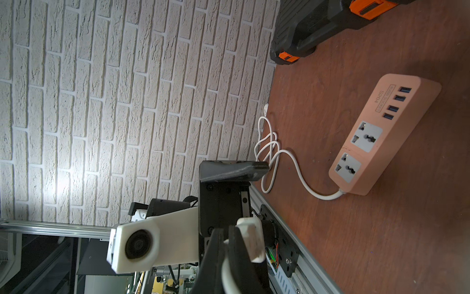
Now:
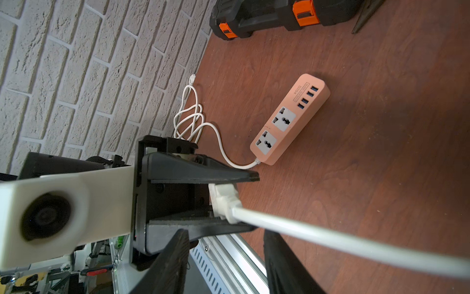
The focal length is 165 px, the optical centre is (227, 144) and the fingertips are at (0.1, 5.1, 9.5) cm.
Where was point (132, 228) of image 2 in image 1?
[199, 256]
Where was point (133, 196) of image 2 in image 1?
[198, 232]
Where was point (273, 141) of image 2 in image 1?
[357, 165]
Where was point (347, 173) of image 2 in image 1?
out of view
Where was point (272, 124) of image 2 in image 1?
[352, 144]
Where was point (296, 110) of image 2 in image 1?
[382, 123]
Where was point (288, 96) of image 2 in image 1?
[368, 107]
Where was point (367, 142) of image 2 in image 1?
out of view
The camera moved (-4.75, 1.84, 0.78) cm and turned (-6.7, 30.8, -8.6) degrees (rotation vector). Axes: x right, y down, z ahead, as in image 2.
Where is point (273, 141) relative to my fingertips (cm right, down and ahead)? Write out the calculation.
In image 1: (357, 165)
Lens distortion: small
Corrected for the turn = (357, 165) rotated by (6.7, -30.8, 8.6) degrees = (246, 152)
Shift in x = 246 - 273 = -27 px
Pixels from centre = 246 - 227 = 19 px
Depth = (focal length * move right - pixels from centre * move ahead) / shift = (165 * (-4.75) - 19 * 0.78) / (-27) = (-783.75 - 14.82) / (-27) = -798.57 / (-27) = 29.6 cm
Right of the camera = (x - centre x) * depth / focal length = (273 - 227) * 29.6 / 165 = 8.3 cm
Down from the camera = (y - centre y) * depth / focal length = (141 - 144) * 29.6 / 165 = -0.5 cm
From the fingertips = (right, down, depth) - fingertips = (8.3, -0.5, 29.6) - (0.1, 5.1, 9.5) = (8.2, -5.6, 20.1) cm
If I closed now, would that point be between the fingertips? no
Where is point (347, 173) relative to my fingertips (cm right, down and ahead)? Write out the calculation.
In image 1: out of view, so can't triangulate
Estimated depth ~ 23.5 cm
Right of the camera ~ 17.1 cm
Down from the camera ~ 3.8 cm
From the fingertips = (right, down, depth) - fingertips = (17.1, 3.8, 23.5) - (0.1, 5.1, 9.5) = (17.0, -1.3, 14.0) cm
If I closed now, would that point be between the fingertips? no
